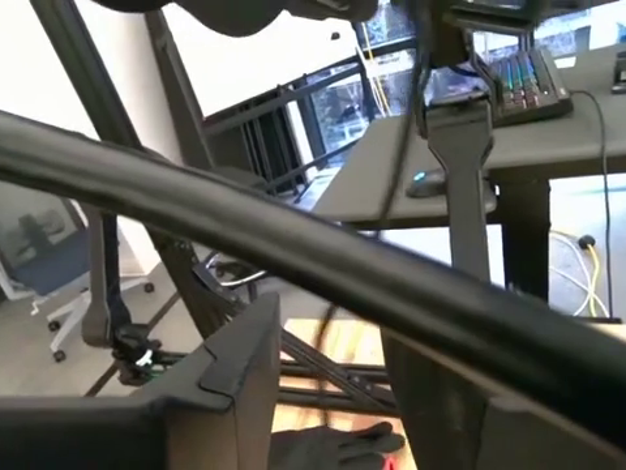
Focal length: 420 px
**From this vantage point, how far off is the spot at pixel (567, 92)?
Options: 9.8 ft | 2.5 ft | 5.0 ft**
2.5 ft

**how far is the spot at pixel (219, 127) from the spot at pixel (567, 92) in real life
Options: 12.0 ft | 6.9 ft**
6.9 ft

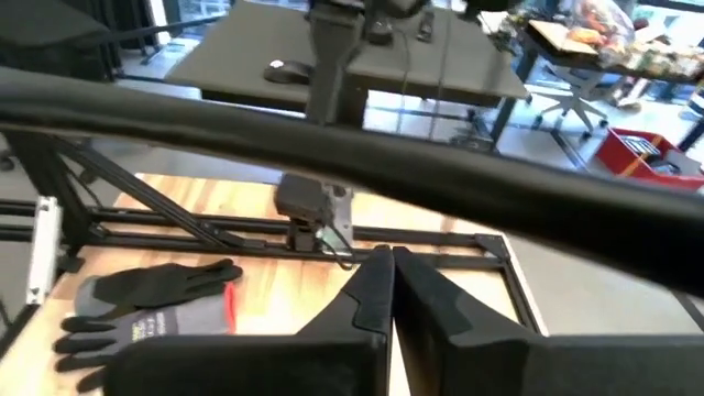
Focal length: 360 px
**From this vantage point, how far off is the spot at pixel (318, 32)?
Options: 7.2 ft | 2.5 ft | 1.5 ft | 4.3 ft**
1.5 ft

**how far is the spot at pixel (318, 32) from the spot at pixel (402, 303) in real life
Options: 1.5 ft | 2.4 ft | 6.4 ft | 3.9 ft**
1.5 ft

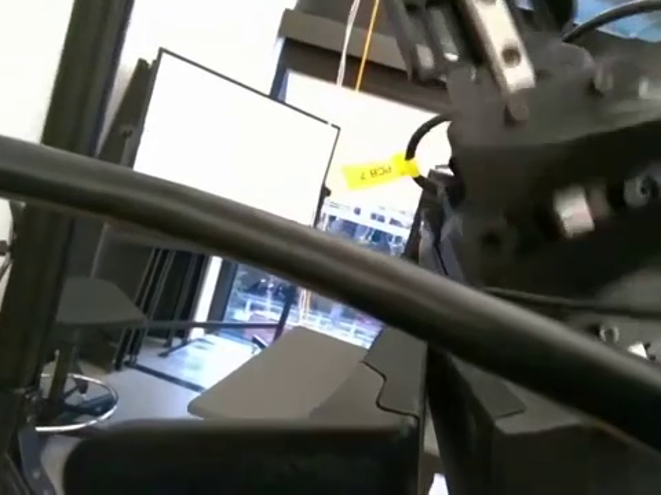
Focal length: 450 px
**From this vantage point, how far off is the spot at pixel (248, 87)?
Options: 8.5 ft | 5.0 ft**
8.5 ft

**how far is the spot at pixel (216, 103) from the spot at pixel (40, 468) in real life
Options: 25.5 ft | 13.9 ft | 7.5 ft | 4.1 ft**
7.5 ft

